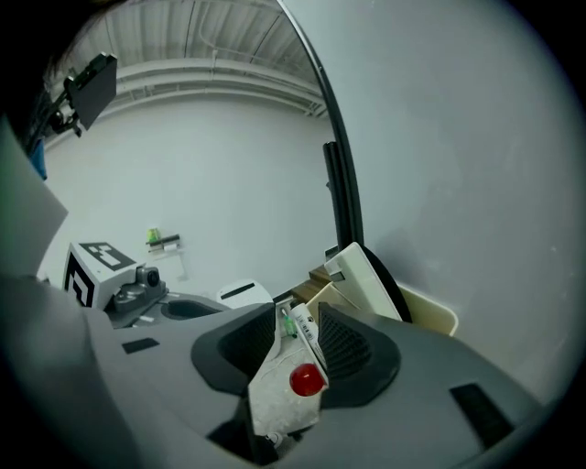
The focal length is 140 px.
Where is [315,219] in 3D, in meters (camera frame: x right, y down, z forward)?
(0.293, -0.214, 1.865)

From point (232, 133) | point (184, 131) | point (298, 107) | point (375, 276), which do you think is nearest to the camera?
point (375, 276)

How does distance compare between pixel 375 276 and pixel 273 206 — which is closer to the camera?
pixel 375 276

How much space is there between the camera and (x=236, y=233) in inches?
51.14

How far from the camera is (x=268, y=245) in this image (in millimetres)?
1501

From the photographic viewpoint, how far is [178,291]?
3.275 feet

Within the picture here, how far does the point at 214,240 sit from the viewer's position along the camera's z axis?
3.882 feet

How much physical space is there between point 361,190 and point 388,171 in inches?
1.56

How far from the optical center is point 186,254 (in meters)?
1.04

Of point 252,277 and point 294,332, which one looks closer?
point 294,332

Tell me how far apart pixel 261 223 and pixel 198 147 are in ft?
3.28

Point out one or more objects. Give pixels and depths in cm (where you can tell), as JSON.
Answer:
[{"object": "tray", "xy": [430, 315]}, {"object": "green-tipped pen", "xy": [286, 321], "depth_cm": 108.8}, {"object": "marker", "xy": [306, 325], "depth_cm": 11.9}]

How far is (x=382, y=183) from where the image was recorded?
0.11 m

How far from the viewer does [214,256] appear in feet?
3.90

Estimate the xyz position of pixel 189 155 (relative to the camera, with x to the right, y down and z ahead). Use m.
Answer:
(-0.958, -0.736, 0.993)

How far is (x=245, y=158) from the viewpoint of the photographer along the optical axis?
4.251ft

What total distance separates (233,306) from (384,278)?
1076 mm

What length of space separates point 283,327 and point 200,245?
1067 mm
